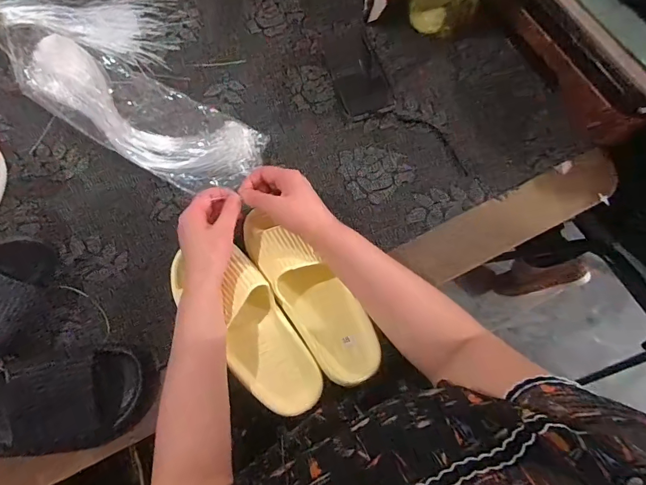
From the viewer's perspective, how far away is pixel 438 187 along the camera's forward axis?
612mm

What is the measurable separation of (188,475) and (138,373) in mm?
157

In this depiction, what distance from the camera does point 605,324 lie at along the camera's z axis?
124.1 cm

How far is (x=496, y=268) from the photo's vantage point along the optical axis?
1224 mm

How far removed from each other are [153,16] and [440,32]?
473mm

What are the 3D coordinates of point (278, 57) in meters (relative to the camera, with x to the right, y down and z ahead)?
(-0.073, -0.297, 0.671)

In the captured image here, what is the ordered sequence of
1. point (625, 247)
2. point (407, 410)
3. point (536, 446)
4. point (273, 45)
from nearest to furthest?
point (536, 446), point (407, 410), point (273, 45), point (625, 247)

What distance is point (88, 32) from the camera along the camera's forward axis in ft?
2.134

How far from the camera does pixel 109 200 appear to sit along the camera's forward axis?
0.572 metres

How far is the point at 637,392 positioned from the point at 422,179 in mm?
1077

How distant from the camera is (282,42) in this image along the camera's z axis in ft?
2.237

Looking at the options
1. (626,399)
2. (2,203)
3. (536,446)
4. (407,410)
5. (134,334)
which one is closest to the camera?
(536,446)

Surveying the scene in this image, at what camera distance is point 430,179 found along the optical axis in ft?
2.021

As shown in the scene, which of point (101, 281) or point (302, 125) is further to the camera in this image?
point (302, 125)

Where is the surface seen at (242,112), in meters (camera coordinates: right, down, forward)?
(-0.124, -0.198, 0.631)

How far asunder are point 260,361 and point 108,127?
0.406m

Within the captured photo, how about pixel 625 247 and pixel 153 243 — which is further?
pixel 625 247

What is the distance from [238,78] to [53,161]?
0.307 metres

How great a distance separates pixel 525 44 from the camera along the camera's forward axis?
26.73 inches

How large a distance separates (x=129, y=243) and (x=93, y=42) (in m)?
0.349

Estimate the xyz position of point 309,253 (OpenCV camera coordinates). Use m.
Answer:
(-0.018, 0.013, 0.517)

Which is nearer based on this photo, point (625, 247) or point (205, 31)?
point (205, 31)

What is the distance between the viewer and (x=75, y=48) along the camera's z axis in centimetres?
63.1
